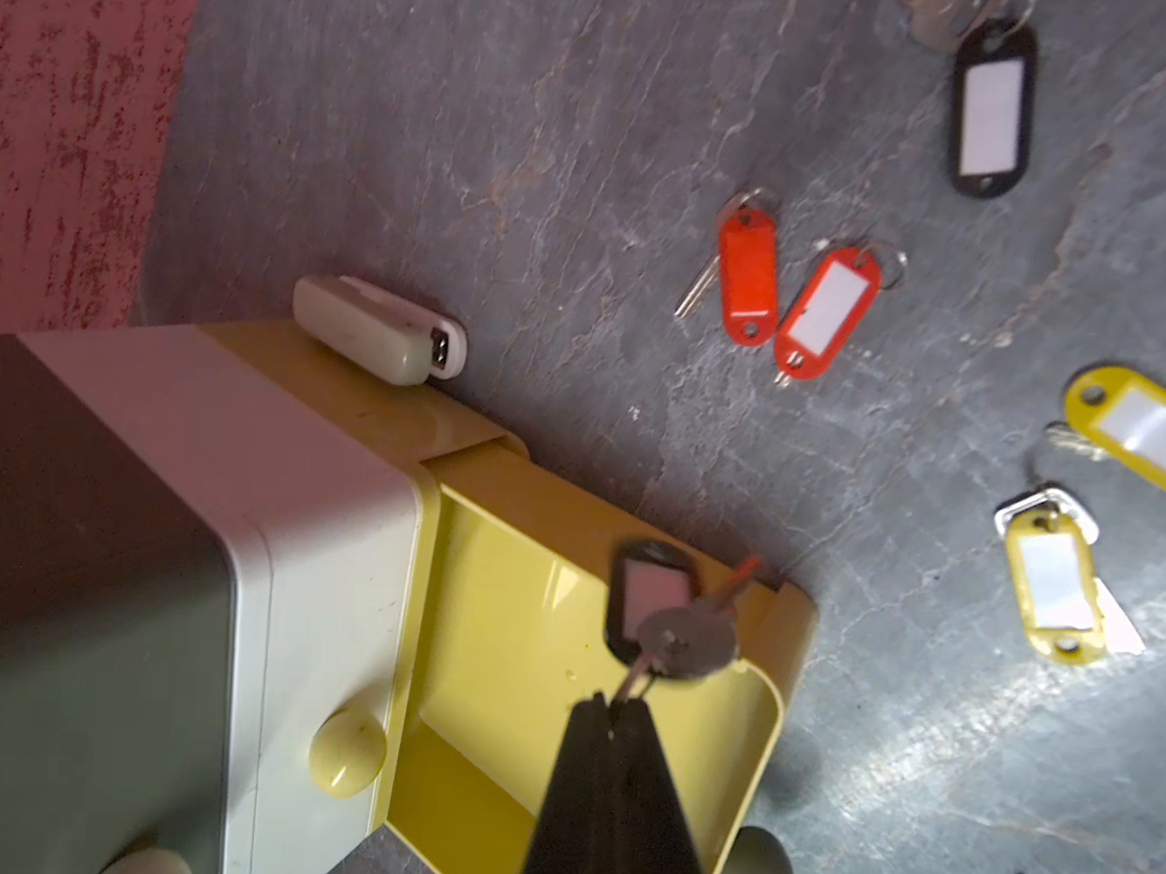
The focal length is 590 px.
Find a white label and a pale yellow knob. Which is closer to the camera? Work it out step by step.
White label: at (993, 94), depth ≈ 18.0 cm
Pale yellow knob: at (347, 749), depth ≈ 22.9 cm
Comparison: 18.0 < 22.9
Closer to the camera: white label
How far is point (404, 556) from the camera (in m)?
0.24
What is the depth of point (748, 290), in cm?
22.8
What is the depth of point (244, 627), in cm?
18.7
